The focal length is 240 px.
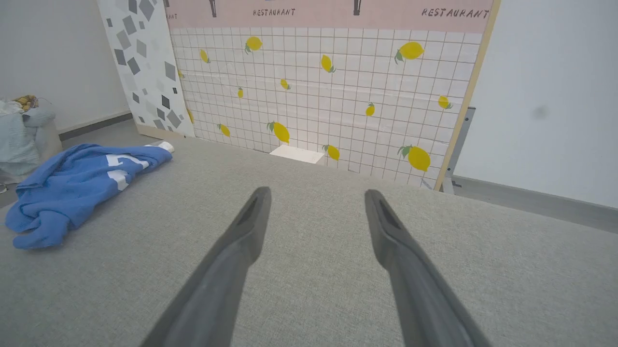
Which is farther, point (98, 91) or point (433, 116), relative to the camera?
point (98, 91)

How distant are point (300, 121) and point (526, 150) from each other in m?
0.78

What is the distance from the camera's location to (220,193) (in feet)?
1.15

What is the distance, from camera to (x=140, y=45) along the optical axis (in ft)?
3.52

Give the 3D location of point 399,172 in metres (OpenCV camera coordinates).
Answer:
(0.318, 0.000, 0.834)

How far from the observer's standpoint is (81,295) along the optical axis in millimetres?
218

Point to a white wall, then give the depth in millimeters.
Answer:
(545,96), 682 millimeters

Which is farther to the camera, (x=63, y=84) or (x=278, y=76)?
(x=63, y=84)

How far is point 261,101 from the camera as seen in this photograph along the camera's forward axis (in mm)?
951

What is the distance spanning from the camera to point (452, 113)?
0.68 metres

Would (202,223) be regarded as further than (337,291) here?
Yes

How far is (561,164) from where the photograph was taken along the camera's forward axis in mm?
739

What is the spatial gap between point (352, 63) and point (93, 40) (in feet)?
5.38

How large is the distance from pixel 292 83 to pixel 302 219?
0.68 meters

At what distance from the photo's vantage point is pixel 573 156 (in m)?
0.71

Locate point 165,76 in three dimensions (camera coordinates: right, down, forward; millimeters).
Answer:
(-672, -453, 1099)

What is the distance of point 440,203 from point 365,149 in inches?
20.57

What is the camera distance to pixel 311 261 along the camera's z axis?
248mm
